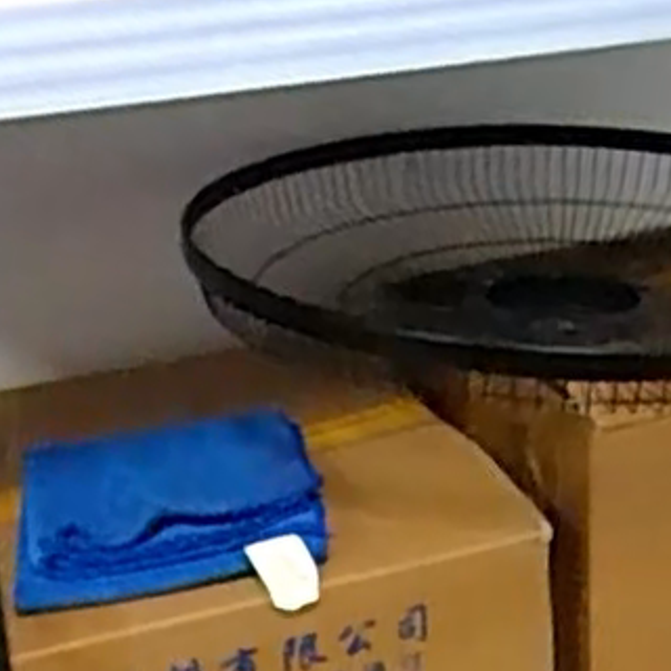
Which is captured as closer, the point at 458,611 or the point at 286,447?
the point at 458,611

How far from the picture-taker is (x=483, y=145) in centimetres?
111.9

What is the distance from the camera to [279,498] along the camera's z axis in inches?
31.51

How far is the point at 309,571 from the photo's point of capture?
751mm

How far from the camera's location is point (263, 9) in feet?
2.133

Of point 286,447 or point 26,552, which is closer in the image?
point 26,552

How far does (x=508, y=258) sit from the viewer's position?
1022 mm

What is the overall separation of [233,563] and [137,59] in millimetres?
287

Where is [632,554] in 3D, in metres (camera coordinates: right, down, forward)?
(0.190, 0.140, 0.848)

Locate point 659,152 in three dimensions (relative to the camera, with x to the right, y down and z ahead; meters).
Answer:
(0.266, -0.150, 1.110)

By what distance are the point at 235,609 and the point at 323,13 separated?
32.1 cm

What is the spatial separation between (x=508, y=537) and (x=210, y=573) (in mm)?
174

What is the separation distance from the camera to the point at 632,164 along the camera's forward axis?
1.127 metres

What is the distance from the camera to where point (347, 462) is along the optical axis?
90.3 centimetres

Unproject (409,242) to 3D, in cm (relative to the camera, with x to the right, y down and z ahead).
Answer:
(5.8, -7.2, 105.7)

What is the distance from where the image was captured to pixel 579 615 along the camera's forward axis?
867 millimetres

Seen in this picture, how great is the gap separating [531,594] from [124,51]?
0.387 meters

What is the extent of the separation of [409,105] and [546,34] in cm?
32.6

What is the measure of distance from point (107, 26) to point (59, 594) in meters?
0.318

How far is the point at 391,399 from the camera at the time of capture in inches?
37.23
